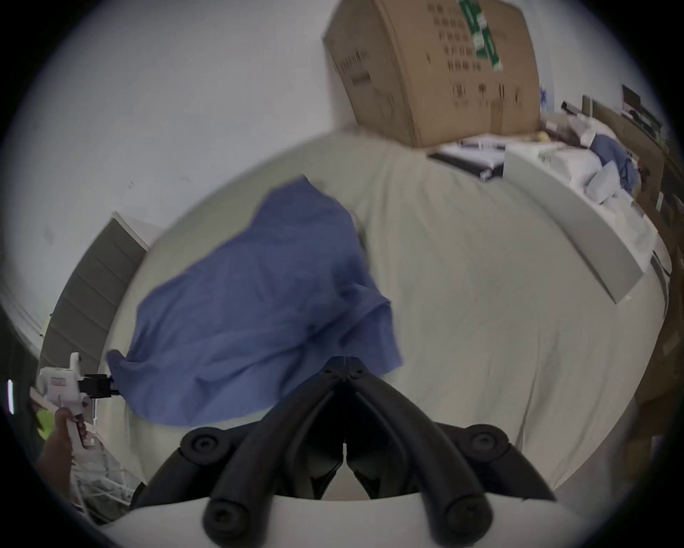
Of point (169, 216) and point (458, 420), the shallower in depth is point (458, 420).
The camera sees point (425, 121) at a depth of 35.2 cm.
Point (483, 174) is at a depth of 26.2 cm.
The photo places point (216, 234) at a depth of 44.3 cm.
Of the two, point (426, 375) and point (359, 168), the one nearest the camera is point (426, 375).
The vector from point (216, 234) to point (359, 168) has a length of 38.2 cm.
